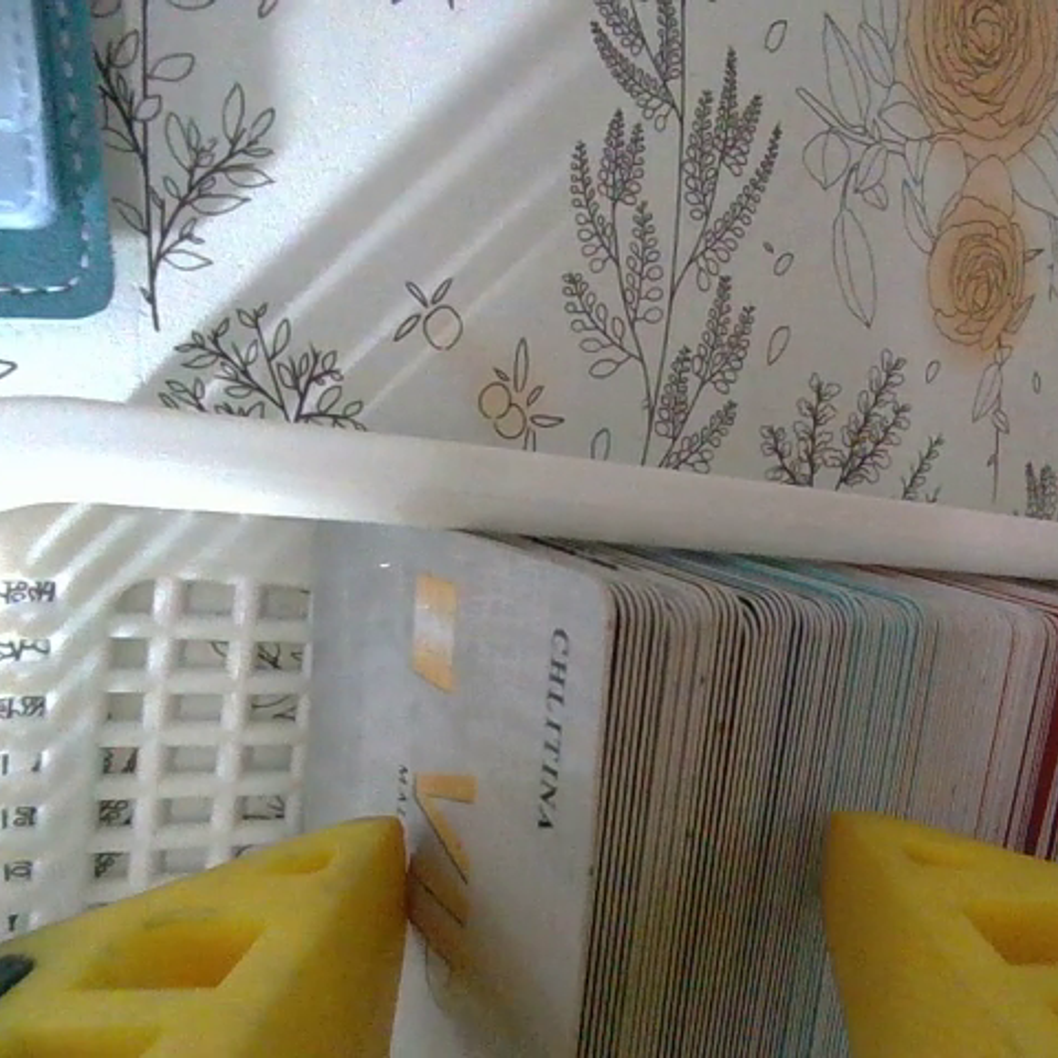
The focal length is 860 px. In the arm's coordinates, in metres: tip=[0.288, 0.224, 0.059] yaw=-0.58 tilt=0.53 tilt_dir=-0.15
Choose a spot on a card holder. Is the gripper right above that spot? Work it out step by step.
Card holder: pixel (1, 199)
Going straight down, the gripper lands at: (619, 856)
Offset right in the picture: about -0.051 m
Offset up in the picture: about 0.071 m
Picture right, in the arm's axes = (cos(yaw), sin(yaw)) = (cos(-0.58), sin(-0.58)) = (0.836, -0.548)
Picture up, in the arm's axes = (-sin(yaw), cos(yaw)) = (0.548, 0.836)
Move = offset right * picture right + offset up * picture up = -0.051 * (0.836, -0.548) + 0.071 * (0.548, 0.836) = (-0.004, 0.087) m
New position = tip + move = (0.288, 0.224) + (-0.004, 0.087) = (0.284, 0.311) m
Length of the move = sqrt((-0.004)^2 + 0.087^2) = 0.087 m
Lined up (within 0.02 m)? 0.087 >= 0.02, so no
